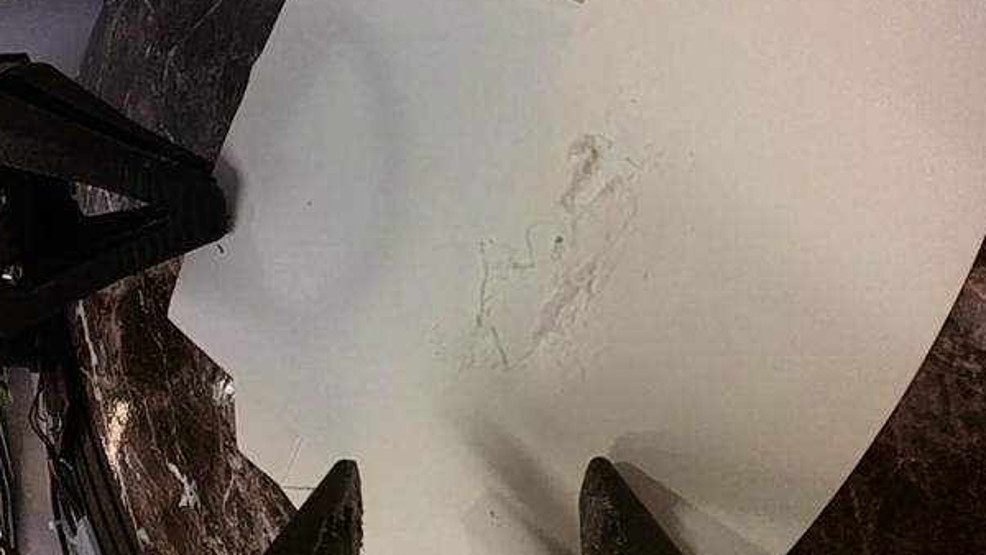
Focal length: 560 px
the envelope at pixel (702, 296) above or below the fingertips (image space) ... above
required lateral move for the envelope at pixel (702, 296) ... right
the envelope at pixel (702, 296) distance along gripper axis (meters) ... 0.01
